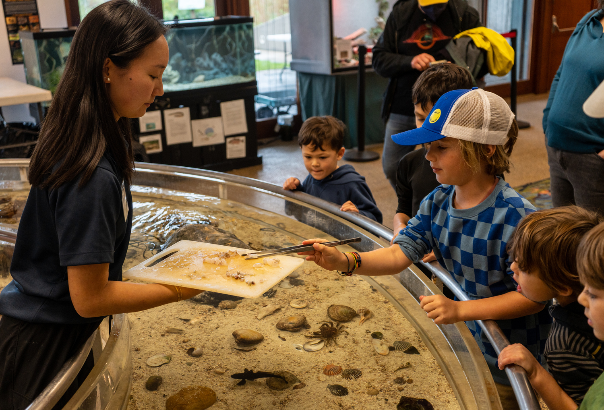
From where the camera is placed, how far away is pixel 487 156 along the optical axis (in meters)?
1.33

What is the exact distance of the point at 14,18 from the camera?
15.8 ft

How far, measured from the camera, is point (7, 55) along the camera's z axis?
4844 mm

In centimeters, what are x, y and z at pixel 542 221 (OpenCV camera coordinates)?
(52, 4, 108)

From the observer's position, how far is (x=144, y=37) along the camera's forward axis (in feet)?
3.66

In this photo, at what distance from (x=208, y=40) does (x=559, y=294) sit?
4.62m

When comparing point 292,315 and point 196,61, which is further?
point 196,61

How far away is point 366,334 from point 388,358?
0.40ft

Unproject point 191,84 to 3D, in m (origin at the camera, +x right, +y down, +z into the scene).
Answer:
(-1.13, -1.23, 5.11)

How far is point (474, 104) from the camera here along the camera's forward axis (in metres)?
1.31

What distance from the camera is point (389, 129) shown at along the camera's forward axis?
3.10 meters

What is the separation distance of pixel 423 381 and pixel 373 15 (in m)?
5.90

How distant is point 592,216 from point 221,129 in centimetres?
464

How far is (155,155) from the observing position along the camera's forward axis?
16.7 feet

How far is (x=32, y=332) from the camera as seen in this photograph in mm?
1172

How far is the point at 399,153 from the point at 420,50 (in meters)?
0.68

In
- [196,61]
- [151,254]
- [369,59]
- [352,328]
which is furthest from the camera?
[369,59]

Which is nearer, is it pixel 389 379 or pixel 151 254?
pixel 389 379

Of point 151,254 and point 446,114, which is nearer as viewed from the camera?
point 446,114

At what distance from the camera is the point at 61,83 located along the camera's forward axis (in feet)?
3.66

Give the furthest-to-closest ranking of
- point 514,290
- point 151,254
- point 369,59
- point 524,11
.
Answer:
point 524,11 → point 369,59 → point 151,254 → point 514,290

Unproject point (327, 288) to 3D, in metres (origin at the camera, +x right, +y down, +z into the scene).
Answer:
(0.09, 0.29, 1.77)

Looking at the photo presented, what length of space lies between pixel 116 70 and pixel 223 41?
14.0 ft
